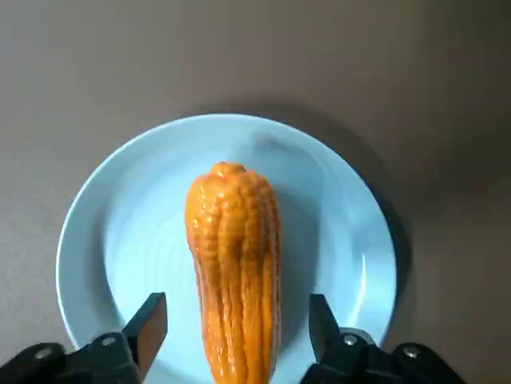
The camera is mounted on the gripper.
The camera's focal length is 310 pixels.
The blue plate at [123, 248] is how far from the camera? -> 179 mm.
Is the blue plate left or right of the robot hand? -> Left, as far as I can tell.
